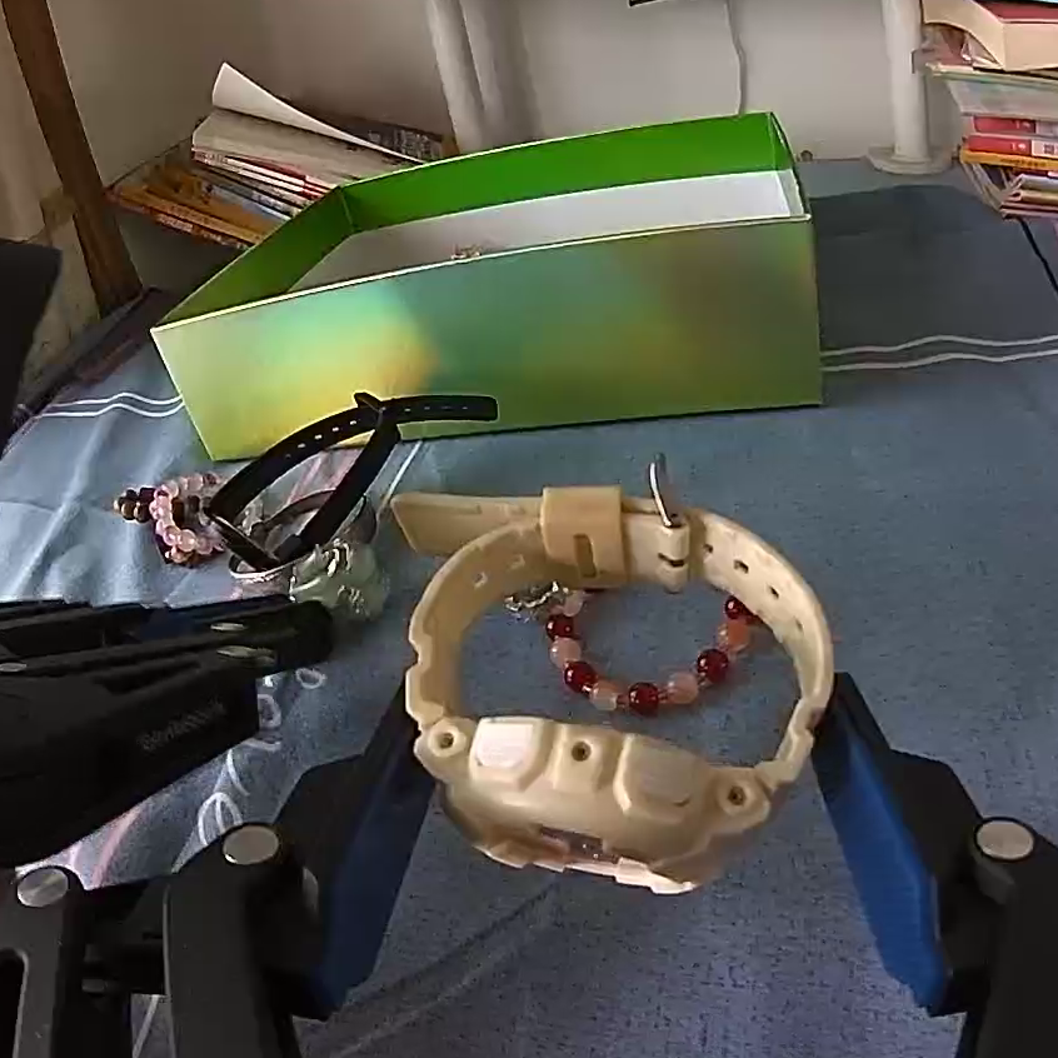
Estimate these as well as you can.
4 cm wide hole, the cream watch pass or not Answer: no
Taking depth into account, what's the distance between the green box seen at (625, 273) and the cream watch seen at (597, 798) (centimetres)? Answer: Best guess: 19.9 cm.
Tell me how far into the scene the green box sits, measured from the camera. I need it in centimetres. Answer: 25.2 cm or so.
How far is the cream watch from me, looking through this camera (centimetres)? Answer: 8.8 cm, roughly.
